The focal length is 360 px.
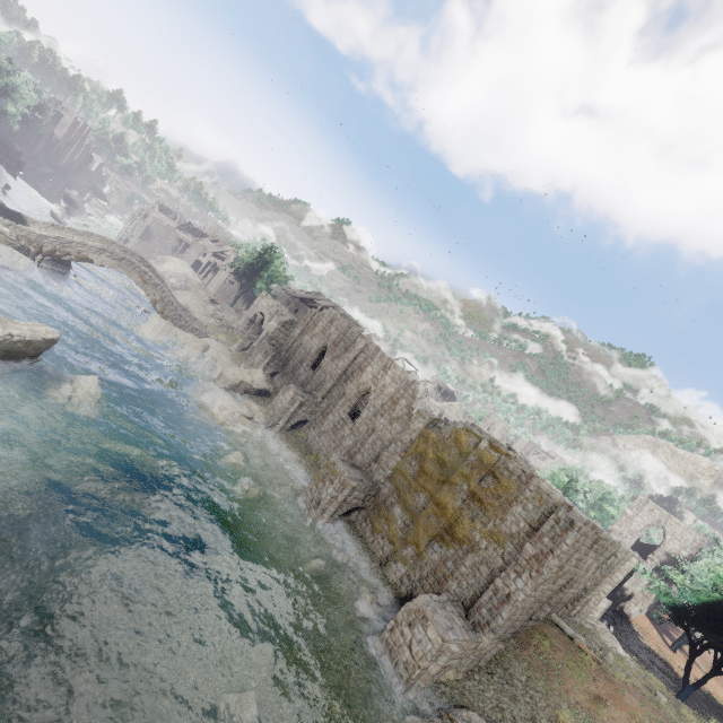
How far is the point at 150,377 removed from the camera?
26.7 m

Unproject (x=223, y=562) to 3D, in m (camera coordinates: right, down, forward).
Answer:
(-6.07, 8.80, 15.86)

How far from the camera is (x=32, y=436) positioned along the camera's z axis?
15.4 metres

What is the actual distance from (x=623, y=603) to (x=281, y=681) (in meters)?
37.9

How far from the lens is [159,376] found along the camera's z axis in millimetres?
27609

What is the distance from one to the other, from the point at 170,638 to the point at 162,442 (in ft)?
37.2

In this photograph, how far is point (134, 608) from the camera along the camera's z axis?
11945 mm

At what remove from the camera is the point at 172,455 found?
66.2ft

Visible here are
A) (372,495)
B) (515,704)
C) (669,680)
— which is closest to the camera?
(515,704)

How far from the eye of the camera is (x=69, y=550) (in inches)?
488

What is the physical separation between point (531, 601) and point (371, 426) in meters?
13.6

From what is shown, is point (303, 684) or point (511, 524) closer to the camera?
point (303, 684)

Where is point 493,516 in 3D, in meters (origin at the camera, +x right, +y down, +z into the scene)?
(6.68, 7.89, 18.36)

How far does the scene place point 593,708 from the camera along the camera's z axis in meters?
16.9

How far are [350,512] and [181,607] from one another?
1226 cm

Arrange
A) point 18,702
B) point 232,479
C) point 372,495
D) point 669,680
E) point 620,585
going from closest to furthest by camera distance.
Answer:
point 18,702 < point 232,479 < point 372,495 < point 669,680 < point 620,585

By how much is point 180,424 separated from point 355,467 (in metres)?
11.7

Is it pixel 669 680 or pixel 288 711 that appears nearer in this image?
pixel 288 711

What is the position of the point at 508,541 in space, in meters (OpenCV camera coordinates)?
(7.11, 8.69, 17.44)

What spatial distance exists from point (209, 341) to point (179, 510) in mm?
24335

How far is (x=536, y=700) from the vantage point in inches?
647

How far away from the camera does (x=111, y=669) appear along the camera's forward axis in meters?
10.0

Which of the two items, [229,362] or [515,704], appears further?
[229,362]
